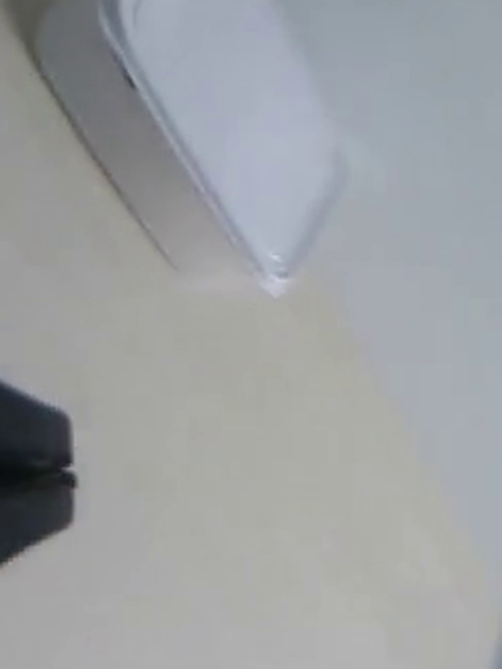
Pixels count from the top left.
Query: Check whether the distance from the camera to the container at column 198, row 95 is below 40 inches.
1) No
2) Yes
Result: 2
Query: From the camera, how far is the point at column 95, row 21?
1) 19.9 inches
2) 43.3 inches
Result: 1
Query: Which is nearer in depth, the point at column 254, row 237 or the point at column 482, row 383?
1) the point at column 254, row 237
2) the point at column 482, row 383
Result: 1
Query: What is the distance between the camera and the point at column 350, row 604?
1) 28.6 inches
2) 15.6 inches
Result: 1
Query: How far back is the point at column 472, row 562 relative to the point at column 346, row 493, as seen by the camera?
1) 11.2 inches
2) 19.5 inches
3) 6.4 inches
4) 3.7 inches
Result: 3
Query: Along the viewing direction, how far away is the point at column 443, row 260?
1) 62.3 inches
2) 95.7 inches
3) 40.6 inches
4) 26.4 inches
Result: 4
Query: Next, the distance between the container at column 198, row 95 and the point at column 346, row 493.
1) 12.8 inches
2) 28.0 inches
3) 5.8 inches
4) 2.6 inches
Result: 1
